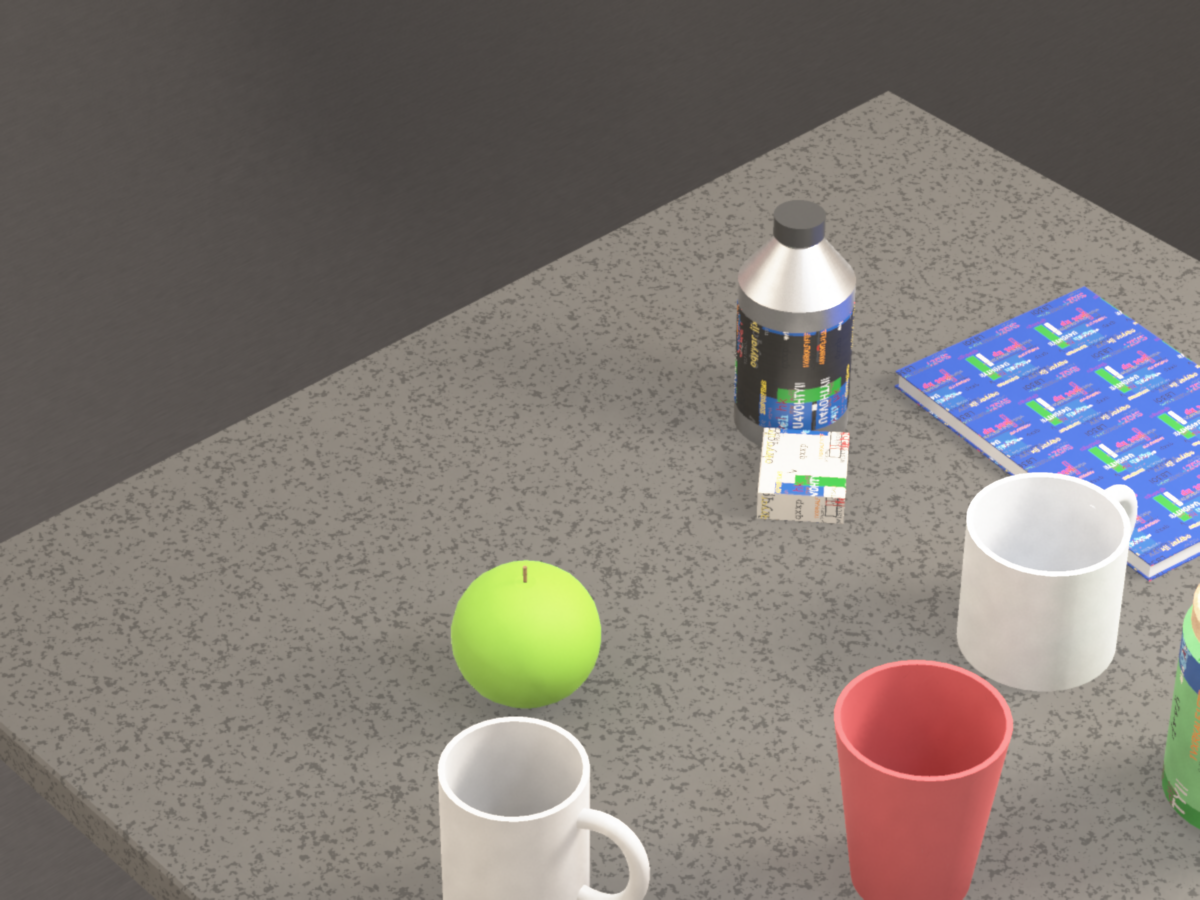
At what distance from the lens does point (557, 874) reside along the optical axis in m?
1.645

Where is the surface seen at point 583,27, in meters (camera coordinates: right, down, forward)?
(-0.020, -0.501, 3.988)

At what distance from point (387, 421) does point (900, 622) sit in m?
0.347

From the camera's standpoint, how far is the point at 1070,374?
203.3cm

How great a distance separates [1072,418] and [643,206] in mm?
1724

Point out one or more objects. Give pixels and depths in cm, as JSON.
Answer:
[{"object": "cup", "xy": [911, 813], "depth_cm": 163.4}, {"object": "box", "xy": [803, 476], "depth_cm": 194.1}]

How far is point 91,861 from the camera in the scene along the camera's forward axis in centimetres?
289.1

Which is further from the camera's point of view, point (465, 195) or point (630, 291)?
point (465, 195)

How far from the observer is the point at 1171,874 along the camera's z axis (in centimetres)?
171.6

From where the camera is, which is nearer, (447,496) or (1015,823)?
(1015,823)

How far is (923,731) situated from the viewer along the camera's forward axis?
1702 mm

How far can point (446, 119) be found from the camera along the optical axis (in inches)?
150.71

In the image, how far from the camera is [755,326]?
1.948 meters

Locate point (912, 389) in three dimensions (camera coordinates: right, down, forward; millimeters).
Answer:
(189, -37, 2031)

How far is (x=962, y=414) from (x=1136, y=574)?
0.526 feet

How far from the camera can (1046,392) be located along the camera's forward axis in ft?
6.624

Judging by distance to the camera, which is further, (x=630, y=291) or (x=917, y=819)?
(x=630, y=291)

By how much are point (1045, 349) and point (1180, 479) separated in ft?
0.470
